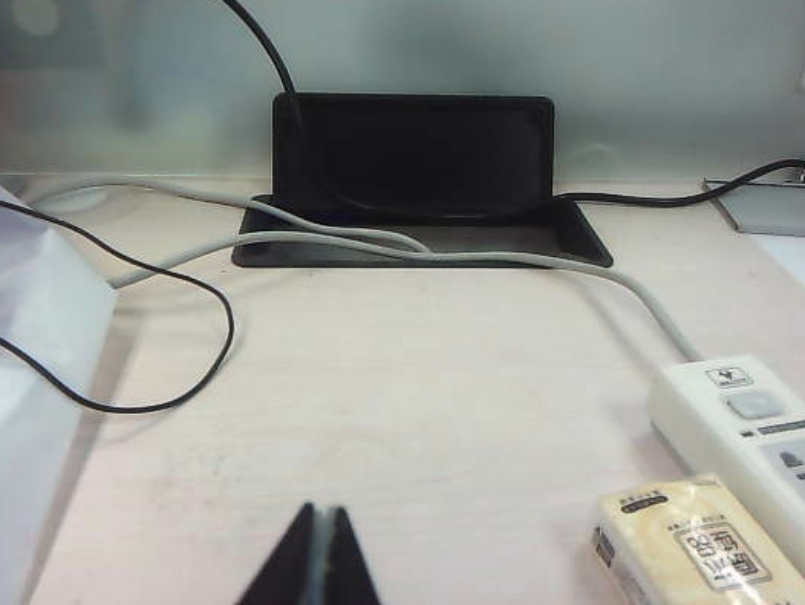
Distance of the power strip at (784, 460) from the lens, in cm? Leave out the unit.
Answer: 28
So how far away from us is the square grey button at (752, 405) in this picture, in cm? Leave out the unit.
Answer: 30
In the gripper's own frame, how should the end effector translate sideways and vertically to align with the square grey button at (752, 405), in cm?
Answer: right by 16; down by 13
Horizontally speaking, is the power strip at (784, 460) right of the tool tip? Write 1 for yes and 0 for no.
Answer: 1
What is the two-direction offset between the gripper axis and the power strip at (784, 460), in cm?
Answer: right by 16; down by 13
